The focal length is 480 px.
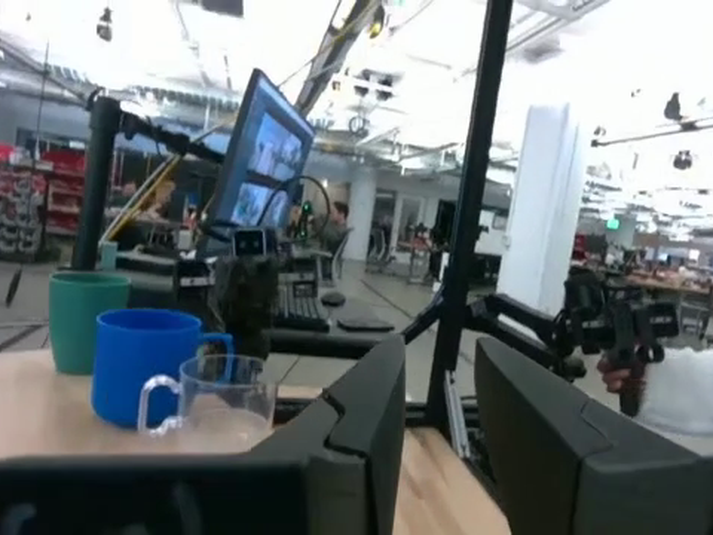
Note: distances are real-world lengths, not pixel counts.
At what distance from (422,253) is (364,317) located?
4451mm

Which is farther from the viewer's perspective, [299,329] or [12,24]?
[12,24]

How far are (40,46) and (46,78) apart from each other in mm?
301

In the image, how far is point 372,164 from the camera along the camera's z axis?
19.215ft

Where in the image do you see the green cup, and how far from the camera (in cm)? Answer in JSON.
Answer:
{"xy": [82, 317], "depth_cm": 54.8}

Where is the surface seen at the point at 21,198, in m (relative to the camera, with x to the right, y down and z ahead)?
(-3.488, -0.722, 5.318)

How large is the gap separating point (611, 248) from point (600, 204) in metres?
0.557

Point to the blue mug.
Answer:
(149,364)

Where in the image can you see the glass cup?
(216,401)

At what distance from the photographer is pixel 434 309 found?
0.897 meters

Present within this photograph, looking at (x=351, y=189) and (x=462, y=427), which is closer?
(x=462, y=427)

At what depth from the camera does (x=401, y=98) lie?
575.6cm

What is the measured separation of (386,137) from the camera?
5.845m

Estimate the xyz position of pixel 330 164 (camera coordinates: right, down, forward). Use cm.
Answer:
(-30.0, -125.1, 590.2)

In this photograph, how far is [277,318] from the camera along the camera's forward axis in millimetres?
1245

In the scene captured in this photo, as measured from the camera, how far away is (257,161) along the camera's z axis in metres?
1.295

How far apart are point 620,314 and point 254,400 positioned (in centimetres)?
69.2

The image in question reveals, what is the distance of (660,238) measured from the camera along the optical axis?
5.329m

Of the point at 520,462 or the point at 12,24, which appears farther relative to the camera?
the point at 12,24

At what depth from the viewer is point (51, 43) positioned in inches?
210.72
